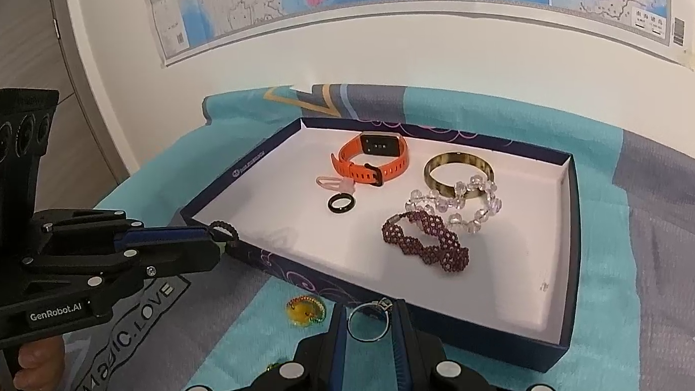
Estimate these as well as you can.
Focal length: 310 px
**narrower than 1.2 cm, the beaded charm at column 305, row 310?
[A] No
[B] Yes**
[A]

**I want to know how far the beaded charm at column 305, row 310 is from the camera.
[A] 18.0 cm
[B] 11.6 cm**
[A]

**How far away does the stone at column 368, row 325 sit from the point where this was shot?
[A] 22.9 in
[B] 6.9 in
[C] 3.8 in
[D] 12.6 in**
[B]

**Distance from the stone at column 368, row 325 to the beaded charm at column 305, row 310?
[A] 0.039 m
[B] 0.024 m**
[A]

